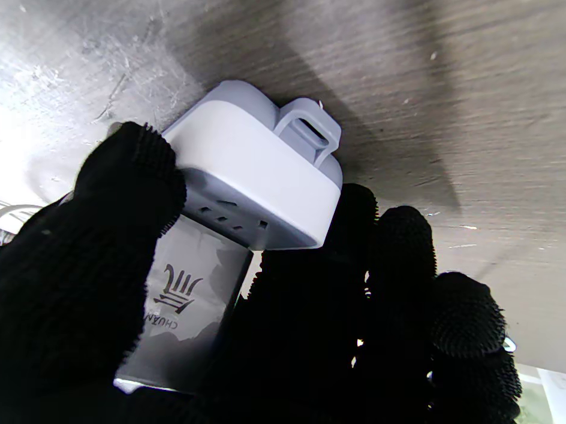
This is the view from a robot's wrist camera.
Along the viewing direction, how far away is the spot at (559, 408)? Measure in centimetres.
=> 33.8 cm.
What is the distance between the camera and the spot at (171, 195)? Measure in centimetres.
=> Roughly 7.6 cm.
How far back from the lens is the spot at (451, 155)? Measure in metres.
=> I'd estimate 0.085 m.
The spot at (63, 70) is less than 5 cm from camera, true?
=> nope
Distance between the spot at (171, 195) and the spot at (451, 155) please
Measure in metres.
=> I get 0.071 m.
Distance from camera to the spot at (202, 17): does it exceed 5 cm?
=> yep
